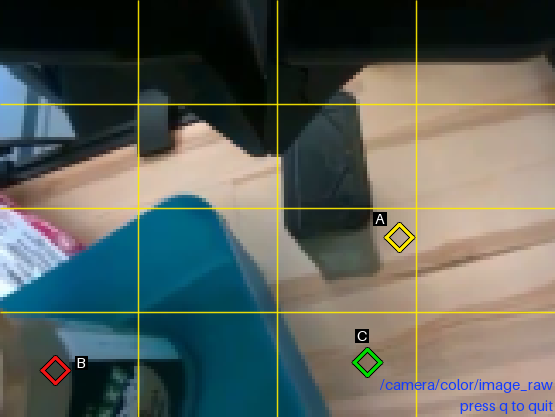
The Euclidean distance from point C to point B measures 0.132 m.
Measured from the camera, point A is 0.200 m away.
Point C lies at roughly 0.182 m from the camera.
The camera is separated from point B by 0.118 m.
